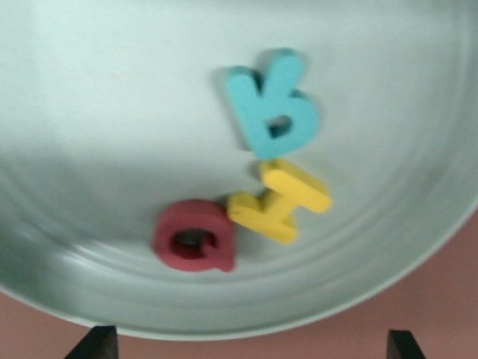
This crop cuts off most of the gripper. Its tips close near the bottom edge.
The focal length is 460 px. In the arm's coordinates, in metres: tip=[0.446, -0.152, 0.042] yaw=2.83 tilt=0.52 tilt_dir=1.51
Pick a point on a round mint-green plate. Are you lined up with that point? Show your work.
Round mint-green plate: pixel (74, 21)
Where the gripper would land: (244, 273)
Gap right in the image ≈ -0.043 m
Gap up in the image ≈ 0.108 m
Image right, in the arm's axes = (cos(yaw), sin(yaw)) = (cos(2.83), sin(2.83)) = (-0.952, 0.307)
Image up, in the arm's axes = (-sin(yaw), cos(yaw)) = (-0.307, -0.952)
Move = gap right × image right + gap up × image up = -0.043 × (-0.952, 0.307) + 0.108 × (-0.307, -0.952) = (0.008, -0.116) m
Goal = tip + move = (0.446, -0.152) + (0.008, -0.116) = (0.454, -0.268) m
Length of the move = √(0.008² + (-0.116)²) = 0.116 m
Lined up (within 0.02 m)? 0.116 ≥ 0.02, so no
